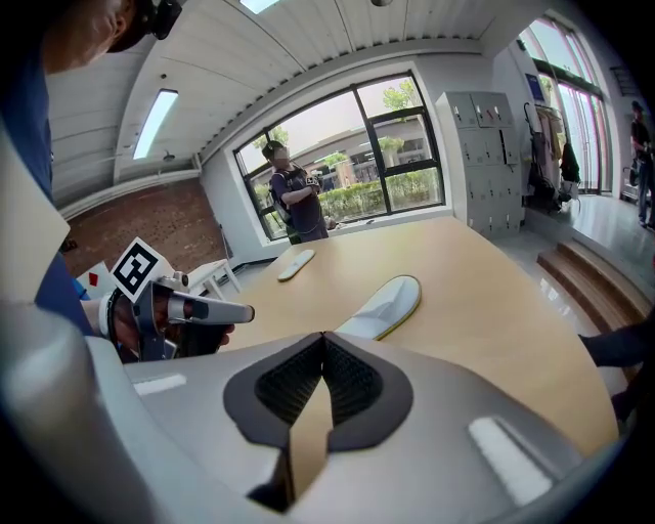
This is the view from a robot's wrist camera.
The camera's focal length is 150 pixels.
(1) How far does the spot at (337,207) lie from the point of view of this shot? [meters] A rough figure will do. Format: JSON
Solution: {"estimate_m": 2.7}
(2) From where the camera is, is the spot at (261,263) the more distant one compared to the spot at (315,397)? Format: JSON
Solution: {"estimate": true}
(3) Determine whether the spot at (396,191) is located at a distance greater than 5 m from the camera. Format: JSON
Solution: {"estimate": false}
(4) Please tell me the depth of the spot at (274,130) as seen from the camera. [meters] A rough figure will do. Format: JSON
Solution: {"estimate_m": 2.2}
(5) Estimate the camera's range to the spot at (301,326). [meters] A rough figure will do. Format: JSON
Solution: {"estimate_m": 0.3}
(6) depth from camera for the spot at (413,271)
[meters] A rough figure will do. Format: JSON
Solution: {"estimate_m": 0.4}
